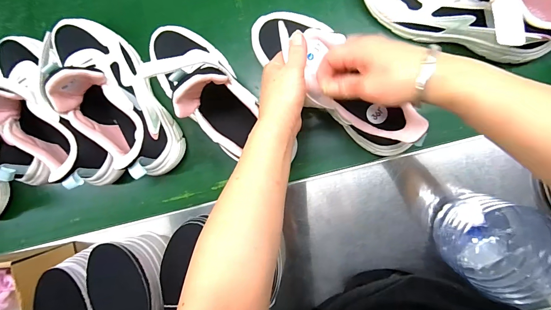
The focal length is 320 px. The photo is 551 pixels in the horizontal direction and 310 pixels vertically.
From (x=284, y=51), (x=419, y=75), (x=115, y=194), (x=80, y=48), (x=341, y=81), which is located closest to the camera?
(x=419, y=75)

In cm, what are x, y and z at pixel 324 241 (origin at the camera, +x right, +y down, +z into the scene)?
(6.8, 11.8, 43.4)

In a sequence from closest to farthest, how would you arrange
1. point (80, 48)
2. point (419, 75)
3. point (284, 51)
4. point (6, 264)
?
point (419, 75) < point (284, 51) < point (6, 264) < point (80, 48)

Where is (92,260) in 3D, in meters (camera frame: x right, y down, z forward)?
(-0.226, 0.130, 0.391)

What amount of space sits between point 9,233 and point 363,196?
0.581 metres

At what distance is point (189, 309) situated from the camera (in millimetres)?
246

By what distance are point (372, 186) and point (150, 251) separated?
0.311m

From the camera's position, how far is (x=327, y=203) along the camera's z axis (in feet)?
1.427

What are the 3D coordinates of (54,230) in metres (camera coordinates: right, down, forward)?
(-0.360, 0.123, 0.516)

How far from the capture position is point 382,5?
41.4cm

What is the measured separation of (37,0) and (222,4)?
30.6cm

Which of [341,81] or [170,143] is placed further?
[170,143]

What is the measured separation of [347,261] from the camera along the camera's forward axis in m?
0.432

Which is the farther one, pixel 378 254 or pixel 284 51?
pixel 378 254

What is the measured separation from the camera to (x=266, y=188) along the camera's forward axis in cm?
29.0

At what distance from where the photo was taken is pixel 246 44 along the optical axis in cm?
47.2

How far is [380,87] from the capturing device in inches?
10.48

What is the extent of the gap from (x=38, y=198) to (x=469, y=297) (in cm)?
62.5

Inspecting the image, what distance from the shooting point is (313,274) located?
43.3cm

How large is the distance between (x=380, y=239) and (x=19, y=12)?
0.663m

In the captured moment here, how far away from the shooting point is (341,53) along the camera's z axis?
290mm

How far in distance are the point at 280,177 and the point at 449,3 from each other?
28.7cm
